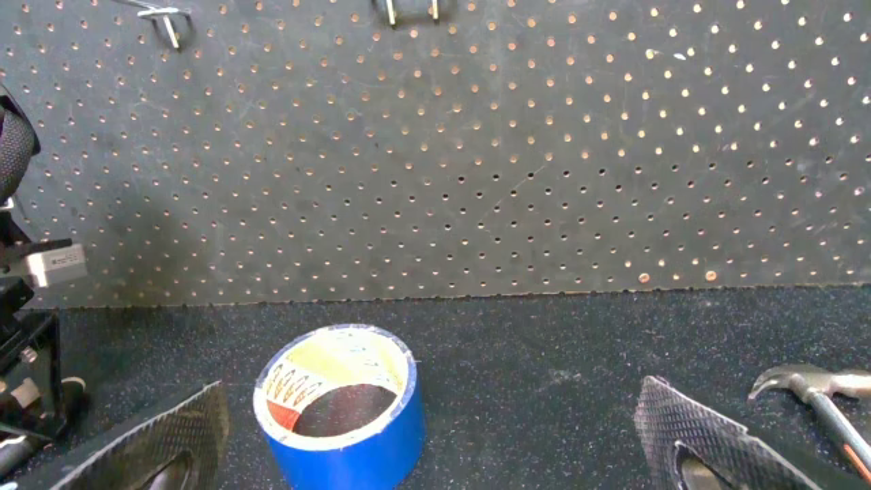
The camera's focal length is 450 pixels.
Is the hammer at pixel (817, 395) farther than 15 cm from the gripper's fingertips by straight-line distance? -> yes
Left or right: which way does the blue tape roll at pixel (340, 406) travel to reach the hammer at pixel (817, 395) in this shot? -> right
